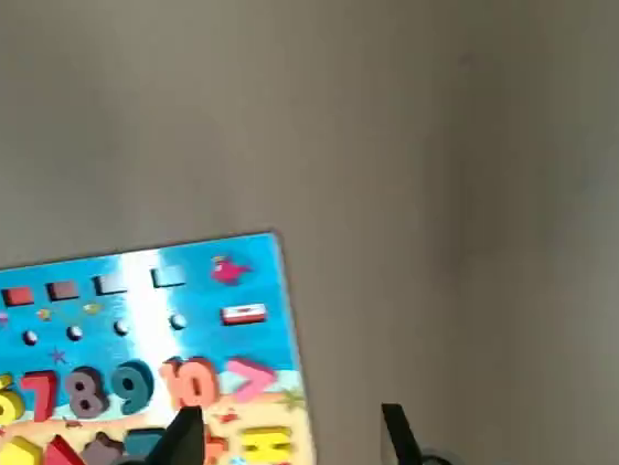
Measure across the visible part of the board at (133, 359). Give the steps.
Actual size ~ 15.1 cm
Opposite edges: (129, 252), (138, 449)
Size in pixels = sqrt((138 - 129)**2 + (449 - 252)**2) = 197 px
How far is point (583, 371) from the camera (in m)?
0.27
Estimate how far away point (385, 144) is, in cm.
26.3
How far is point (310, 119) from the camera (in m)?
0.27
